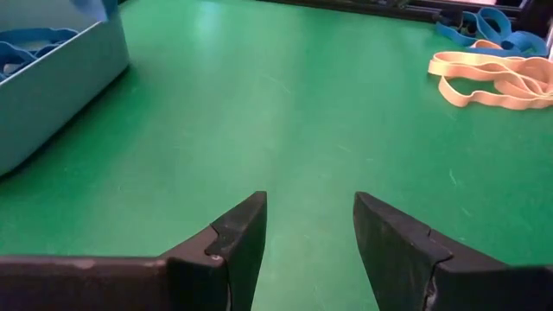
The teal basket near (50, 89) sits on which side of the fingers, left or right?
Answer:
It's left for the teal basket near (50, 89).
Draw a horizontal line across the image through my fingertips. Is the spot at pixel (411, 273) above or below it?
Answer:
The spot at pixel (411, 273) appears below the fingertips in the image.
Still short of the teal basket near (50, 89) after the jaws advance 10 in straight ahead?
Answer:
no
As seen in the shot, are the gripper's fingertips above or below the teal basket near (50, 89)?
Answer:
In the shot, the gripper's fingertips are below the teal basket near (50, 89).
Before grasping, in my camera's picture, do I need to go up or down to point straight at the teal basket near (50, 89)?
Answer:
It has to go up to point at the teal basket near (50, 89).
